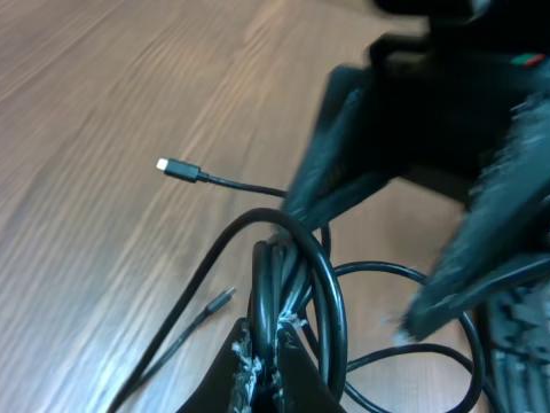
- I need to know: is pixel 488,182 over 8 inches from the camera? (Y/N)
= N.
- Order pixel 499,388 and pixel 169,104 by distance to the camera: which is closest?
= pixel 499,388
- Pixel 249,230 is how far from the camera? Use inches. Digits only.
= 15.6
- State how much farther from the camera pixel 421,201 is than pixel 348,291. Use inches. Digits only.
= 4.0
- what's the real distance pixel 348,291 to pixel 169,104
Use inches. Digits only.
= 12.6
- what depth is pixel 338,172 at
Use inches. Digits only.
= 6.2
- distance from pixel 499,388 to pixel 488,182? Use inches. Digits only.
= 12.8
